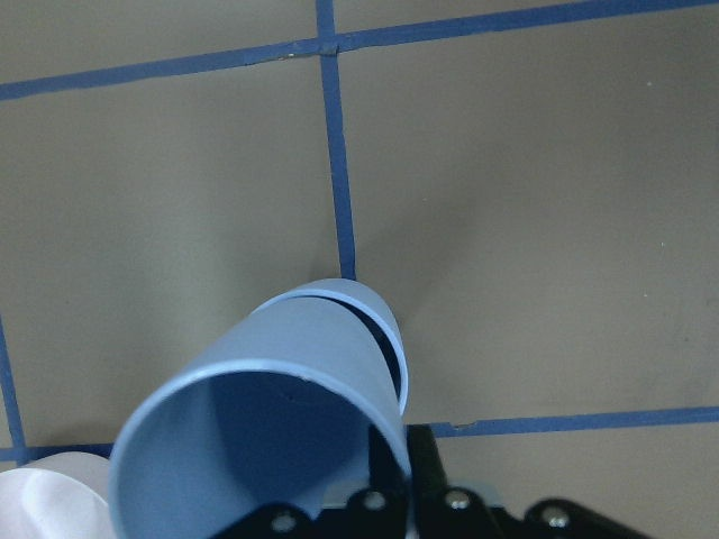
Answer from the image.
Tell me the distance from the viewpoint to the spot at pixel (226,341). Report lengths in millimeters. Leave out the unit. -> 154
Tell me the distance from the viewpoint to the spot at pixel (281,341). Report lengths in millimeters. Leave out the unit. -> 145
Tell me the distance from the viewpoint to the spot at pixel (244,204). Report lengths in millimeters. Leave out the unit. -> 320
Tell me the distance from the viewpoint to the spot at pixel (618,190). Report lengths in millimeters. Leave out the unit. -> 298
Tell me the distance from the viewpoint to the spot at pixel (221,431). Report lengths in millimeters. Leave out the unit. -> 194
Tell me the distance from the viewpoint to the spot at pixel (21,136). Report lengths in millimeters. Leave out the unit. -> 328
